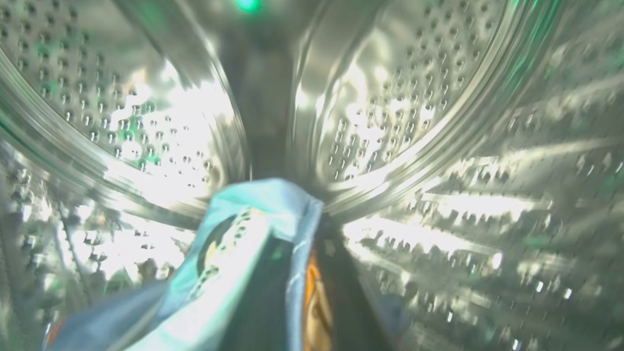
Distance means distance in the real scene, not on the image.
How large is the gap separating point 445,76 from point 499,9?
0.066 meters

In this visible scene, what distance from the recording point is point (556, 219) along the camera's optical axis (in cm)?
20.6

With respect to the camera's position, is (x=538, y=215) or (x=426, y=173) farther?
(x=426, y=173)

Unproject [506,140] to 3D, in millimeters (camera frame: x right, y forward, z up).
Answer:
(166, 250, 30)

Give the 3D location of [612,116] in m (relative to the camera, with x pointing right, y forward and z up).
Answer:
(0.202, 0.189, 0.039)

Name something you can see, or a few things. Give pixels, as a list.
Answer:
- clothes (240, 222)

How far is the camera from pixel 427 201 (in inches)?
11.38

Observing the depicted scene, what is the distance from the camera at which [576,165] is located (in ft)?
0.674

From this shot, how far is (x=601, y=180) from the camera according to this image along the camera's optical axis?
0.191 meters

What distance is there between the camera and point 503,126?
0.830 ft

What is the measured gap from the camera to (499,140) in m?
0.254

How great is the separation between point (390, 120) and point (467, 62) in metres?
0.085

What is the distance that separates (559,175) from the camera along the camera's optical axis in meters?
0.213

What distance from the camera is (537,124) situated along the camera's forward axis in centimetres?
23.2

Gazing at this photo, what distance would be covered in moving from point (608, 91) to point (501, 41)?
0.287 ft

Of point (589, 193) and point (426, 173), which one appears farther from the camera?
point (426, 173)

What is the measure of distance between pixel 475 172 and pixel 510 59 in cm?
10.1
